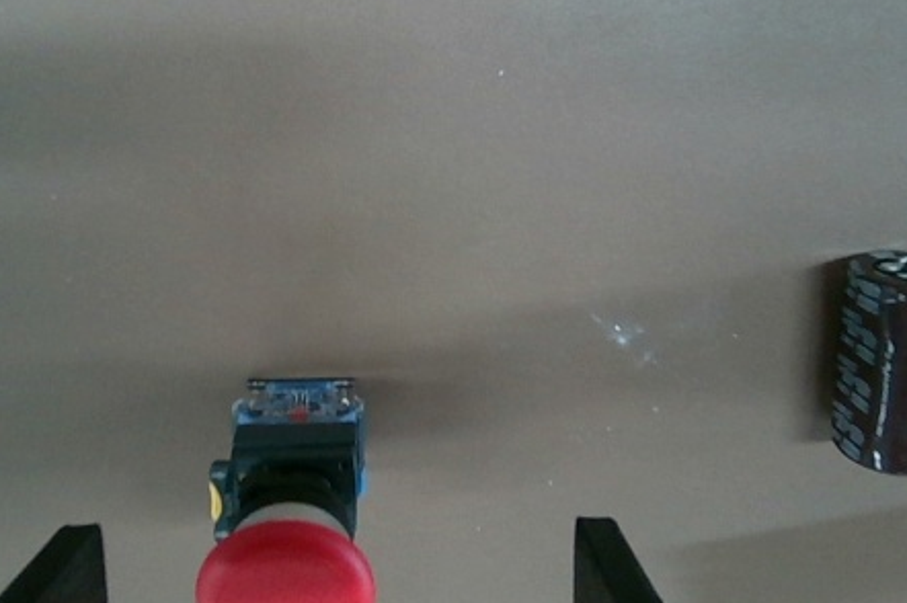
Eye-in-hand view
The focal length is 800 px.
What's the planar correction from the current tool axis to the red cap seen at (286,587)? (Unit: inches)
0.5 inches to the left, 0.5 inches down
